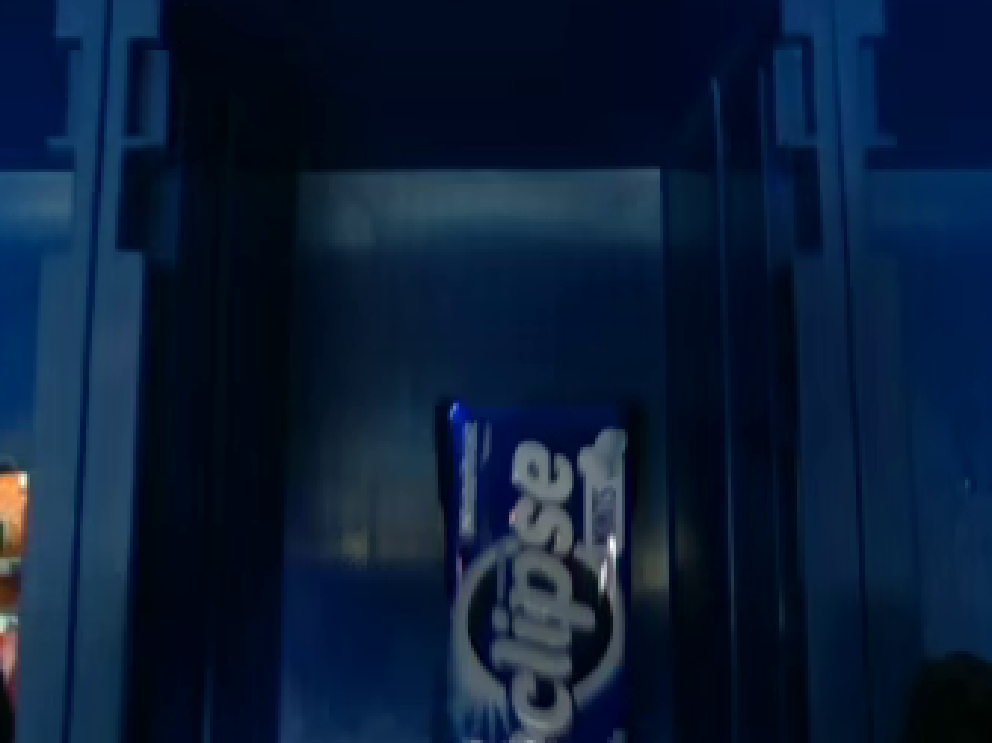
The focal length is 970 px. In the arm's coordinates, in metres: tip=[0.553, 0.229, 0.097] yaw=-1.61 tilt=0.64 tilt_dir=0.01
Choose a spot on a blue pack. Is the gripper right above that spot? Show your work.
Blue pack: pixel (540, 611)
Going straight down, the gripper lands at: (487, 584)
Offset right in the picture ~ 0.010 m
Offset up in the picture ~ -0.004 m
Picture right, in the arm's axes = (cos(yaw), sin(yaw)) = (cos(-1.61), sin(-1.61)) = (-0.039, -0.999)
Picture up, in the arm's axes = (-sin(yaw), cos(yaw)) = (0.999, -0.039)
Move = offset right * picture right + offset up * picture up = 0.010 * (-0.039, -0.999) + (-0.004) * (0.999, -0.039) = (-0.004, -0.010) m
Goal = tip + move = (0.553, 0.229) + (-0.004, -0.010) = (0.549, 0.219) m
Distance to move = sqrt((-0.004)**2 + (-0.010)**2) = 0.011 m
Lined up (within 0.02 m)? 0.011 < 0.02, so yes
